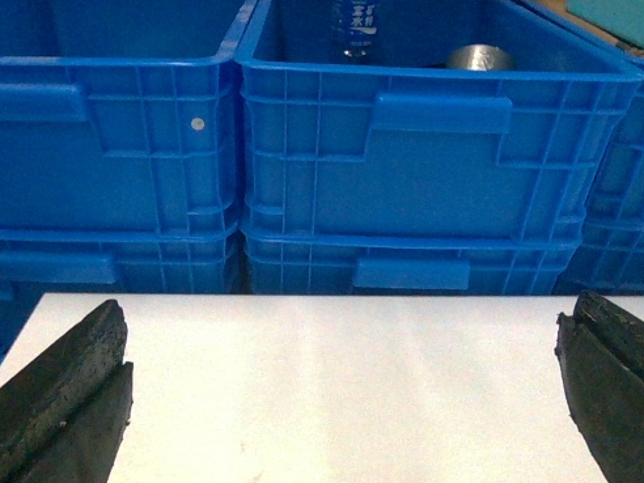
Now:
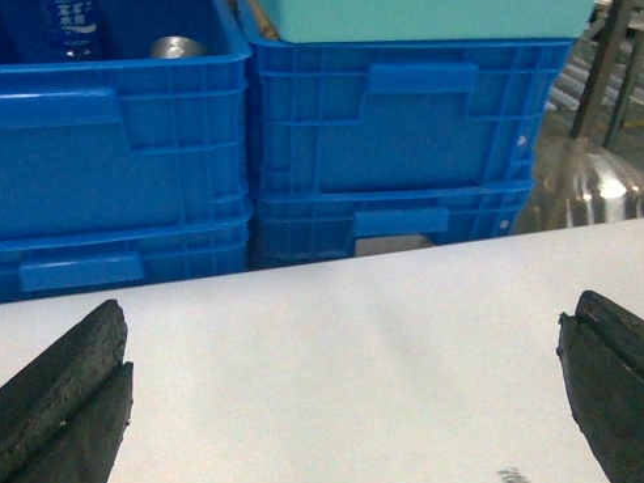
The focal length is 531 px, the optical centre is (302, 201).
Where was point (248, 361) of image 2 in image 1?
hidden
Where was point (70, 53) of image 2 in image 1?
[346, 52]
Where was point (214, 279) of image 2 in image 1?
[537, 300]
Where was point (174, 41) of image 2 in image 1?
[479, 49]
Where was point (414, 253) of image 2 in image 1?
out of view
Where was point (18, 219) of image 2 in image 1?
[368, 217]
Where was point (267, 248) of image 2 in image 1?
[571, 272]
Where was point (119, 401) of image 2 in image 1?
on the gripper
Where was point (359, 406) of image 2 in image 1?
out of view
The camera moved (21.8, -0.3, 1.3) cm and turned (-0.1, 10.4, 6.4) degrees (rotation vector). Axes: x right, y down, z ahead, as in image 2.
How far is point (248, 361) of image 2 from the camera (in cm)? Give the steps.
Same point in image 1: hidden, so can't triangulate
Depth: about 41.9 cm
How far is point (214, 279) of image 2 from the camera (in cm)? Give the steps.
Same point in image 1: (537, 300)
Lens distortion: small
Corrected for the turn = (537, 300) rotated by (0.1, -10.4, -6.4) degrees = (438, 273)
Parallax in x = 438 - 214 = 224 px
Pixels from centre = 438 - 302 = 136 px
Depth = (focal length * move right - pixels from centre * move ahead) / parallax = (531 * 21.8 - 136 * 1.3) / 224 = (11575.8 - 176.8) / 224 = 11399 / 224 = 50.9 cm
